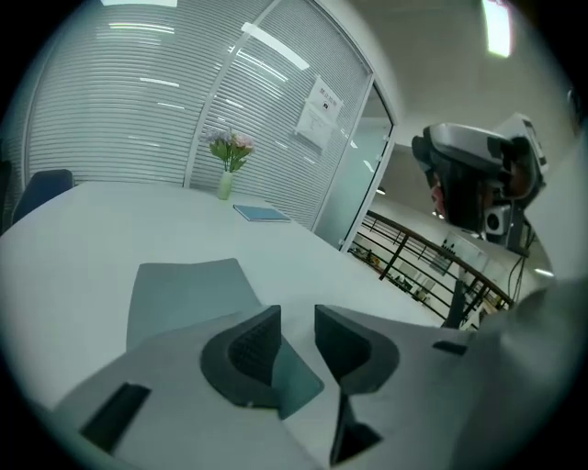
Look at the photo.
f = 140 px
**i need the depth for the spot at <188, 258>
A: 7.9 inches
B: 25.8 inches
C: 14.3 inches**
A

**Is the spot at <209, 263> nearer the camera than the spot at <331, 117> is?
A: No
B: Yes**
B

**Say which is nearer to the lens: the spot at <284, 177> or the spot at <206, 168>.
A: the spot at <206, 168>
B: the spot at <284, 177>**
A

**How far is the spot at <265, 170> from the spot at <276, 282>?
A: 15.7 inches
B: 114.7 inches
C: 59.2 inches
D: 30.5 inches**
D

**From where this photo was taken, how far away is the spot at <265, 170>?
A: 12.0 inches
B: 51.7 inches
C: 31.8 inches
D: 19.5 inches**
C

